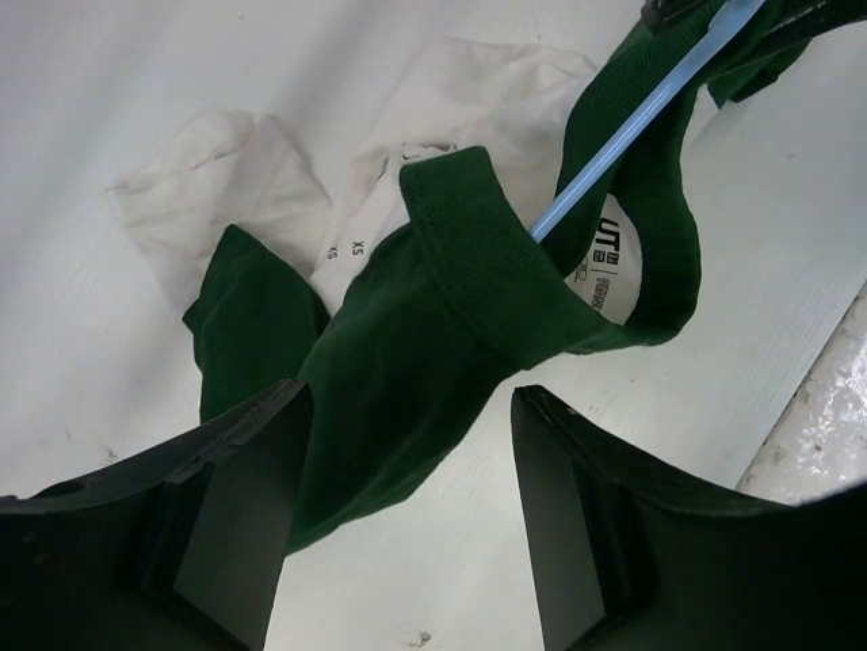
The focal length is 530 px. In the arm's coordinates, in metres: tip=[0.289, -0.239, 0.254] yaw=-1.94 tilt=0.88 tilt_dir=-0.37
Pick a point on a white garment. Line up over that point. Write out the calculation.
White garment: pixel (233, 168)
Spot straight below the gripper: (408, 393)
Offset right in the image: about -0.137 m
Offset up in the image: about 0.136 m
Image right, in the arm's axes = (cos(yaw), sin(yaw)) = (cos(-1.94), sin(-1.94)) = (-0.361, -0.933)
Image up, in the arm's axes = (-sin(yaw), cos(yaw)) = (0.933, -0.361)
Move = offset right * image right + offset up * image up = -0.137 * (-0.361, -0.933) + 0.136 * (0.933, -0.361) = (0.176, 0.079) m
Goal = tip + move = (0.289, -0.239) + (0.176, 0.079) = (0.465, -0.160) m
Length of the move = sqrt(0.176^2 + 0.079^2) = 0.193 m
Lined up to begin with (within 0.02 m)? 0.193 >= 0.02, so no
